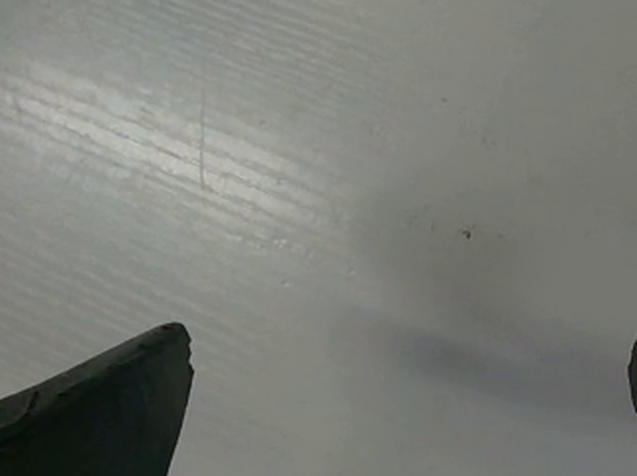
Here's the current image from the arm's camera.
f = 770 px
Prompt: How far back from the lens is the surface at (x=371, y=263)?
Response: The surface at (x=371, y=263) appears at a camera distance of 7.9 inches.

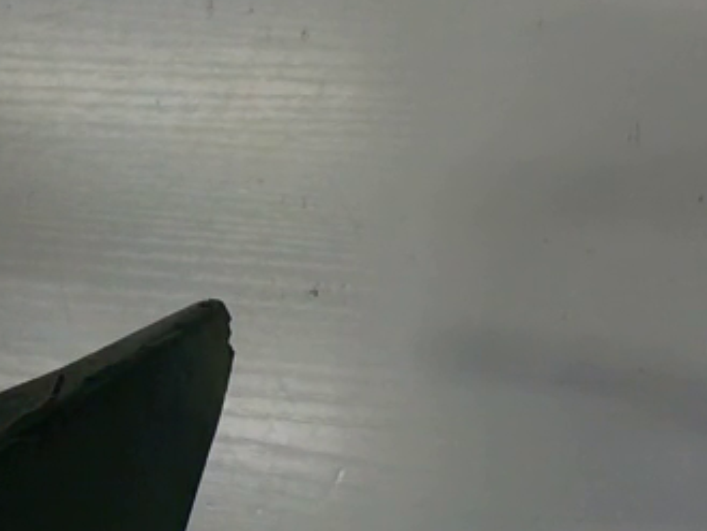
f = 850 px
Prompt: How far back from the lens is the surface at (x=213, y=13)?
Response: The surface at (x=213, y=13) appears at a camera distance of 9.3 inches.

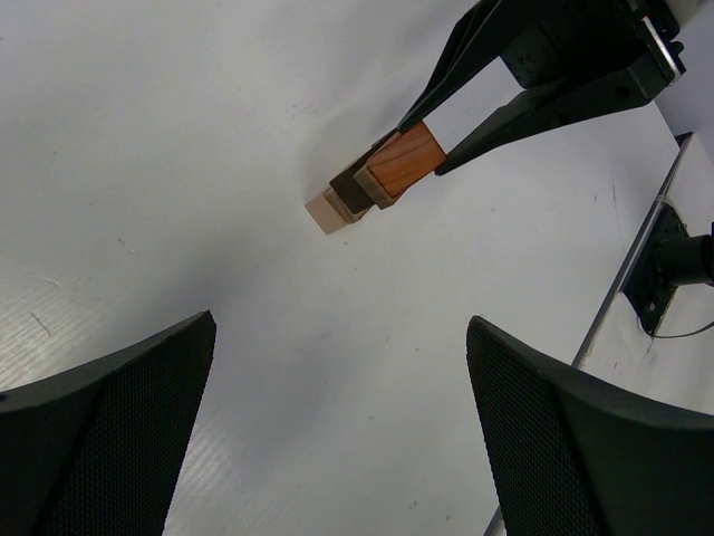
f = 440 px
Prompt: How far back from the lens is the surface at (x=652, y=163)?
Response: The surface at (x=652, y=163) appears at a camera distance of 25.6 inches.

